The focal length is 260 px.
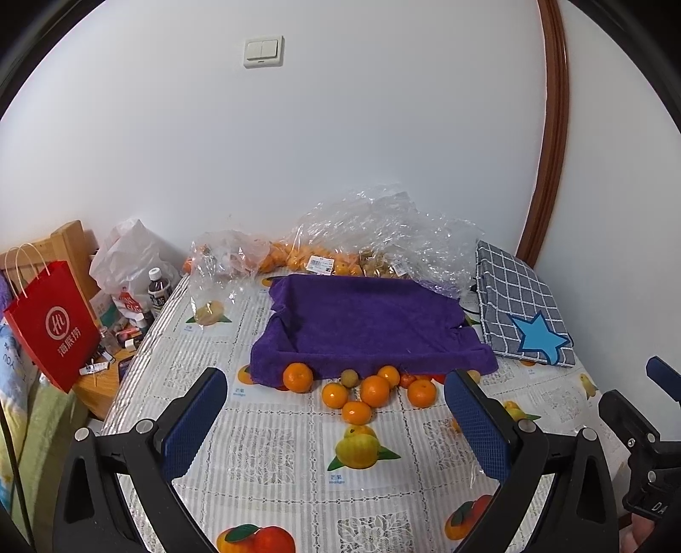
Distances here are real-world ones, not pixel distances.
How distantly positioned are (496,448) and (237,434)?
298 mm

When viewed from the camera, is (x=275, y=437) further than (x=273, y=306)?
No

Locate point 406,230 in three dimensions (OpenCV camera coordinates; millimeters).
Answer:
(156, -144, 553)

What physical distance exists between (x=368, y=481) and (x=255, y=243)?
0.505 m

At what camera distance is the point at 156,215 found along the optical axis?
1.907 ft

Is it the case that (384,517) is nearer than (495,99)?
Yes

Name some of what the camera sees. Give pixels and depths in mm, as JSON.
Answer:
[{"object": "purple-towel-lined tray", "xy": [366, 323], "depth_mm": 458}, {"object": "dark bottle", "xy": [158, 289], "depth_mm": 494}, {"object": "blue star", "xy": [541, 338], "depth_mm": 415}, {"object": "fruit-print tablecloth", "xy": [273, 460], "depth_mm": 252}]

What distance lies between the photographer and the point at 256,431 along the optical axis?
281 mm

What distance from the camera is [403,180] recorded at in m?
0.587

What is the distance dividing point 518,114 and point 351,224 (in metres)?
0.598

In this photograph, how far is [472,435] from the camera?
0.078 metres

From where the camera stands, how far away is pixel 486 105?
1.510 feet

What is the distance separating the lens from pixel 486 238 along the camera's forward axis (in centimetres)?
68.3

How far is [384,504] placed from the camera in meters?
0.215

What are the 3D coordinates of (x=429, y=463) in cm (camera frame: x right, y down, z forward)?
(11.3, 20.4, 25.6)

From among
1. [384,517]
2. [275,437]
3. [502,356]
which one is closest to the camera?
[384,517]

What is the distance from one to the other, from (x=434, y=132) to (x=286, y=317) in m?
0.549

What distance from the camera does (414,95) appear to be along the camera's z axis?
0.463 metres
